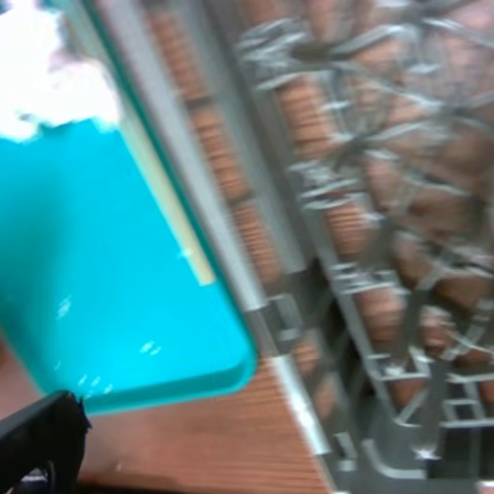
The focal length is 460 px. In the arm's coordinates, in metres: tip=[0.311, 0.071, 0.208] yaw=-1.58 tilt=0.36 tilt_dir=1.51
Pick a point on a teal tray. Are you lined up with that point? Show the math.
Teal tray: pixel (124, 330)
Going straight down, the gripper lands at: (421, 181)
Gap right in the image ≈ -0.256 m
Gap up in the image ≈ -0.170 m
Image right, in the arm's axes = (cos(yaw), sin(yaw)) = (cos(-1.58), sin(-1.58)) = (-0.009, -1.000)
Image up, in the arm's axes = (-sin(yaw), cos(yaw)) = (1.000, -0.009)
Move = gap right * image right + gap up * image up = -0.256 * (-0.009, -1.000) + (-0.170) * (1.000, -0.009) = (-0.168, 0.258) m
Target = tip + move = (0.311, 0.071) + (-0.168, 0.258) = (0.143, 0.329) m
Distance to move = sqrt((-0.168)^2 + 0.258^2) = 0.308 m
Lined up (within 0.02 m)? 0.308 >= 0.02, so no
